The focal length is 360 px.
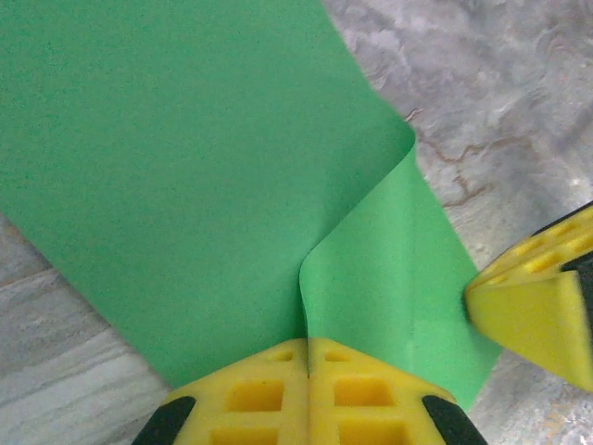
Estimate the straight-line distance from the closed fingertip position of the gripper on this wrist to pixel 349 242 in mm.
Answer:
34

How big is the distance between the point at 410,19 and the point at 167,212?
4.29 inches

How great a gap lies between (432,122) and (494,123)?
0.038 m

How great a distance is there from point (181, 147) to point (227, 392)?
0.054 m

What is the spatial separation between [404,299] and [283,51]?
0.264 feet

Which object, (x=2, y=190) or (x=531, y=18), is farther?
(x=531, y=18)

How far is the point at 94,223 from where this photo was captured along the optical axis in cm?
7.6

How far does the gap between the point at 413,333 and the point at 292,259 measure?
5.2 centimetres

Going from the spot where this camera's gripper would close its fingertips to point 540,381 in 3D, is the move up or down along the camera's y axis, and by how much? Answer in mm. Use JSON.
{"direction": "down", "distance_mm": 32}

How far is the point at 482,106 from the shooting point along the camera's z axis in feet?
0.477

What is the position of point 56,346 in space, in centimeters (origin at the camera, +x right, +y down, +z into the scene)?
(-4.8, 2.4, 7.1)

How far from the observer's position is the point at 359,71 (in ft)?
0.376

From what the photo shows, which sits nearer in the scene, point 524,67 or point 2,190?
point 2,190

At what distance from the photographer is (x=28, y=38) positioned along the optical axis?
2.85 inches

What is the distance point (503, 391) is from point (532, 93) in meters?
0.130

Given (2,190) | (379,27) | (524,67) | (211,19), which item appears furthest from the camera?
(524,67)

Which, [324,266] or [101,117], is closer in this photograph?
[101,117]

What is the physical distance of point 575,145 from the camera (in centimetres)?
18.1

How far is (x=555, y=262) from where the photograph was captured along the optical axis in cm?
11.1

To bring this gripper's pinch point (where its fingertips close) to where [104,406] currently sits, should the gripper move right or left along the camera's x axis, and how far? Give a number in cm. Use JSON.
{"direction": "left", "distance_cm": 4.2}

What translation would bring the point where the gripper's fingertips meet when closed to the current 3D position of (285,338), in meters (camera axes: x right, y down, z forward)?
(-0.005, -0.005, 0.002)

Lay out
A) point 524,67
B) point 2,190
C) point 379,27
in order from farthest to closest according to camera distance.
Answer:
point 524,67 → point 379,27 → point 2,190

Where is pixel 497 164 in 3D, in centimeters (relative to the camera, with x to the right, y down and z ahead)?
(8.0, -2.4, 14.7)

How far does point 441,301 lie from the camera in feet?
0.410

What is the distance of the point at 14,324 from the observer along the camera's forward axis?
68 mm

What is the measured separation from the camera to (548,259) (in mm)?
114

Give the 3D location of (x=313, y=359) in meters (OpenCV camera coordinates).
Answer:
(0.003, 0.029, 0.077)
